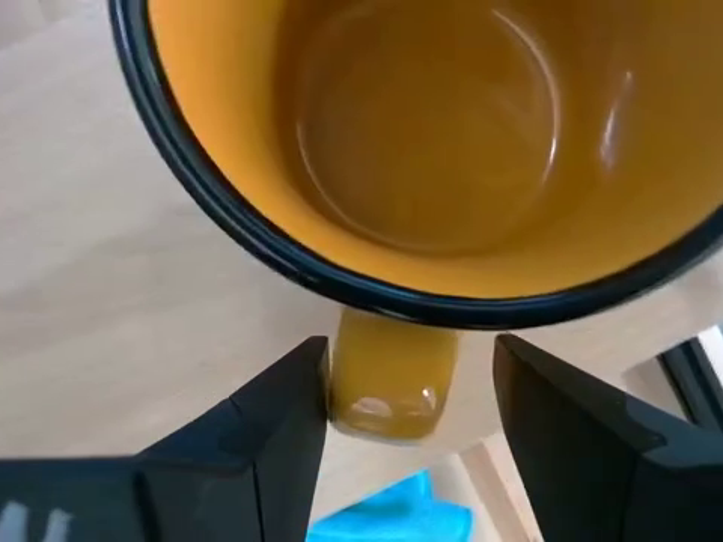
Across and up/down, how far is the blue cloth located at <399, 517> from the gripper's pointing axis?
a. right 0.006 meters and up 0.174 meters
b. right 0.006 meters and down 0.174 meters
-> b
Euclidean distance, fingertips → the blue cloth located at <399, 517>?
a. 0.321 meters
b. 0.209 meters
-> b
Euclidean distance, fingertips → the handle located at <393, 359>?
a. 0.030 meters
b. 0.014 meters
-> b
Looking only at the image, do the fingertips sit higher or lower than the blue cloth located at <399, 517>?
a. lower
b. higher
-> b
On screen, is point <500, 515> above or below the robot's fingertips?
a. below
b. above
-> a
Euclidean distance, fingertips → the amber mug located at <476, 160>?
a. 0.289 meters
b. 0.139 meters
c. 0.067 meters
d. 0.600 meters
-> c
